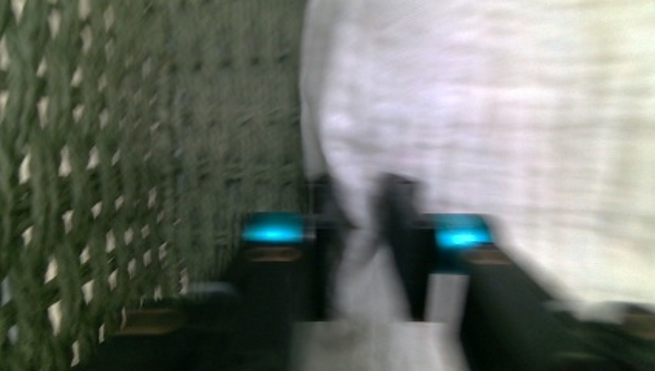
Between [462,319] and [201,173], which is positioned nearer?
[462,319]

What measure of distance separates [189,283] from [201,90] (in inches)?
2.88

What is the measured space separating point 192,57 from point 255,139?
1.49 inches

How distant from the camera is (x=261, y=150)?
4.76 inches

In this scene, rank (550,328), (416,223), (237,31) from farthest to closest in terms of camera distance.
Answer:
(237,31), (416,223), (550,328)

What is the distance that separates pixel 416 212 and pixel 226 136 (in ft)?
0.247

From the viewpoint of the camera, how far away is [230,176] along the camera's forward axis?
12.4 centimetres

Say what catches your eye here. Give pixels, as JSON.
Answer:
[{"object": "basket wall", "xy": [116, 155]}, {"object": "cloth", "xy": [495, 116]}]

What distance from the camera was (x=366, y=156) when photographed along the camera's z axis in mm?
96

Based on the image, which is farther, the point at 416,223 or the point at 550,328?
the point at 416,223

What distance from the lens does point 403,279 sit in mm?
79

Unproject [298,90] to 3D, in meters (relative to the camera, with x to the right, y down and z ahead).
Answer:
(-0.009, -0.031, 0.110)

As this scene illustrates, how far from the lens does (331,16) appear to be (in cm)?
9.4

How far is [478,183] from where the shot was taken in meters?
0.096

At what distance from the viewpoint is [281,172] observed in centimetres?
12.1

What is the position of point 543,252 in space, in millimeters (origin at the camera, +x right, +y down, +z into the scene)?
(63, 20, 97)

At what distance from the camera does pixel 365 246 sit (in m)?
0.094

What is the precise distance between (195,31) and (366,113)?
0.073 meters
